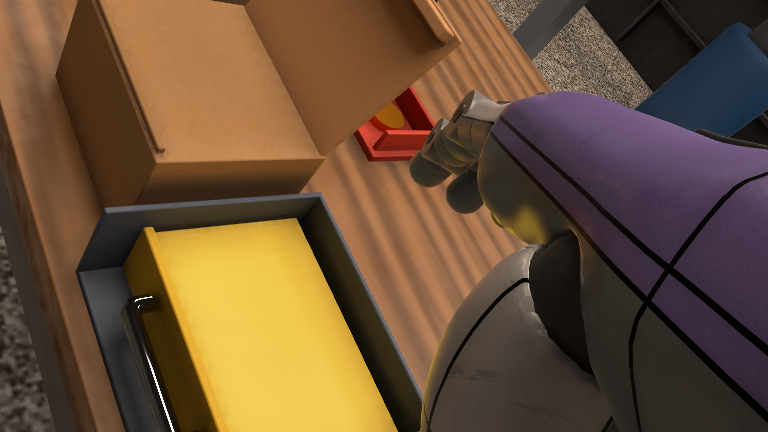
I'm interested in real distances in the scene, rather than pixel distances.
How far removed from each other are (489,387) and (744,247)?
0.131ft

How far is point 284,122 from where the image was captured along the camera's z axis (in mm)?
646

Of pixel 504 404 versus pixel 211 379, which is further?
pixel 211 379

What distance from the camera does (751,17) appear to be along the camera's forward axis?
13.845 ft

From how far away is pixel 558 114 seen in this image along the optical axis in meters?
0.114

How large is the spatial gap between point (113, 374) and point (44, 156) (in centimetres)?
23.6

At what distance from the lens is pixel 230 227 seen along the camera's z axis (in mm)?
607

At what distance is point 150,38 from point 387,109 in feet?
1.364

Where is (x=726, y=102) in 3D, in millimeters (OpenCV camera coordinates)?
(1919, -636, 3598)

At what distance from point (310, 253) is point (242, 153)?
0.124 meters

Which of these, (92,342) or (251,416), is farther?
(92,342)

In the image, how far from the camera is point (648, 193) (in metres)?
0.078

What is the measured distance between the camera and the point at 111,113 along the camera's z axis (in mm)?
585

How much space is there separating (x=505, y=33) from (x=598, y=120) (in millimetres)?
1436

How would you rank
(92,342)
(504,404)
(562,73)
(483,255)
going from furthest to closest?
1. (562,73)
2. (483,255)
3. (92,342)
4. (504,404)

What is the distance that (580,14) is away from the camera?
15.972ft

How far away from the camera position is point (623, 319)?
71mm

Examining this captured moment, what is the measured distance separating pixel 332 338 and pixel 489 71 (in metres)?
0.851

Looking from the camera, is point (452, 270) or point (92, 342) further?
point (452, 270)

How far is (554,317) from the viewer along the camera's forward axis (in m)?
0.087

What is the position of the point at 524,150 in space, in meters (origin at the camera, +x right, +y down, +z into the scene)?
(0.025, -0.012, 0.115)

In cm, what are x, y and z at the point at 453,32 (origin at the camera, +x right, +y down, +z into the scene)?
(6.4, -16.8, 58.7)

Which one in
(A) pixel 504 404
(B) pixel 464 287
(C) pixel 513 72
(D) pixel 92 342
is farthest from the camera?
(C) pixel 513 72
